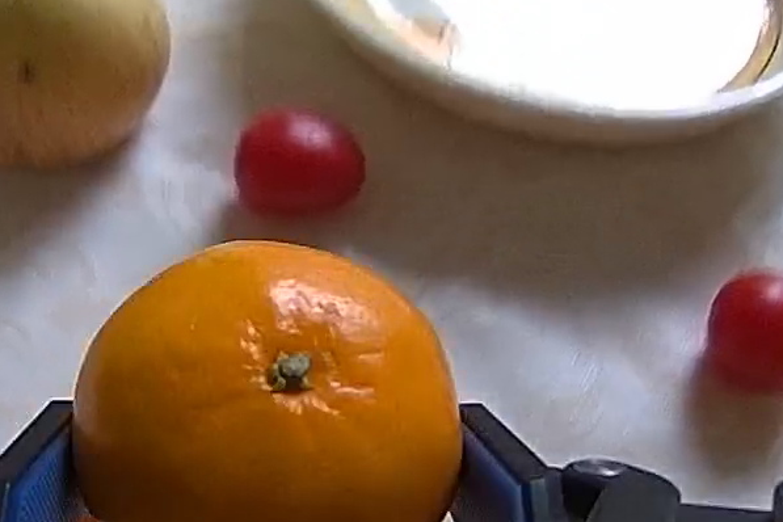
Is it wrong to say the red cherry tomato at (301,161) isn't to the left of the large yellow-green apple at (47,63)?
no
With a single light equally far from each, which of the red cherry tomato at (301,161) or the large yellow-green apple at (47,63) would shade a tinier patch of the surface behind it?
the red cherry tomato
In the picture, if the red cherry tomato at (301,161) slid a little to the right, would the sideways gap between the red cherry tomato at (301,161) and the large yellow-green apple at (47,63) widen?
yes
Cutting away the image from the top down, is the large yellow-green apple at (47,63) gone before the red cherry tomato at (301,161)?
yes
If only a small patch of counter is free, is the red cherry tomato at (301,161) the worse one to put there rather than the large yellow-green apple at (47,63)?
no
